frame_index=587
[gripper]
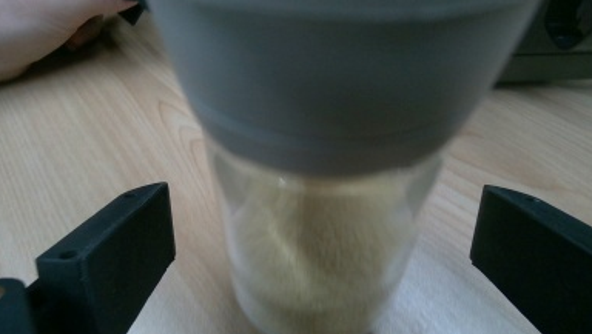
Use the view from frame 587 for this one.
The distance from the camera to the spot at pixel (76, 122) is 23.8 centimeters.
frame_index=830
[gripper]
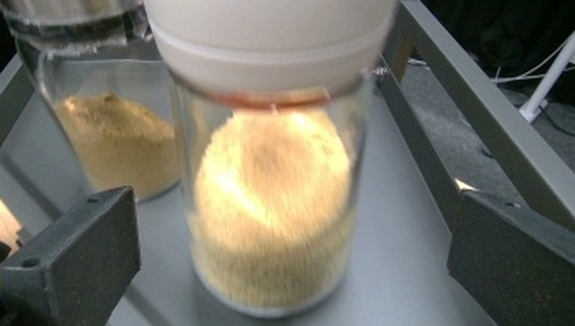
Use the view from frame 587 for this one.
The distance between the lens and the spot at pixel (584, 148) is 20.4 centimeters.
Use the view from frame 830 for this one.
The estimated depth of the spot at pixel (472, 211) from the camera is 9.0 centimeters.
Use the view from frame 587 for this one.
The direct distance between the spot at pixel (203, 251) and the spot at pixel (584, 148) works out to 23.1 centimeters.
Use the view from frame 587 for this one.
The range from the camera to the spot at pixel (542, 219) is 7.4 centimeters.
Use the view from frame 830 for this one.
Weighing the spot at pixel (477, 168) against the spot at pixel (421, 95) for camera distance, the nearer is the spot at pixel (477, 168).
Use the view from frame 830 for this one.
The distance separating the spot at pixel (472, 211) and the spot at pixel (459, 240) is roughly 0.9 centimeters.
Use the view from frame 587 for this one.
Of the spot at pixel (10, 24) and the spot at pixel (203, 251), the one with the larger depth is the spot at pixel (10, 24).
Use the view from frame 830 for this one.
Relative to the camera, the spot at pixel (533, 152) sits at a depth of 20.8 centimeters.
